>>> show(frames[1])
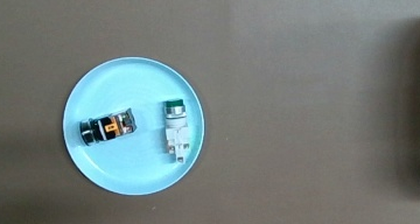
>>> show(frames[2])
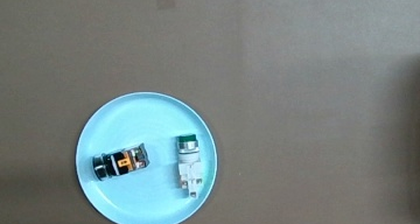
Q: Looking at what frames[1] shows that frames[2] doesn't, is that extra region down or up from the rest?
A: down
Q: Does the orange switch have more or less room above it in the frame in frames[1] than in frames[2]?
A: less
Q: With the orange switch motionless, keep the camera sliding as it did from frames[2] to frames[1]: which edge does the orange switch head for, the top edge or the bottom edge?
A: the top edge
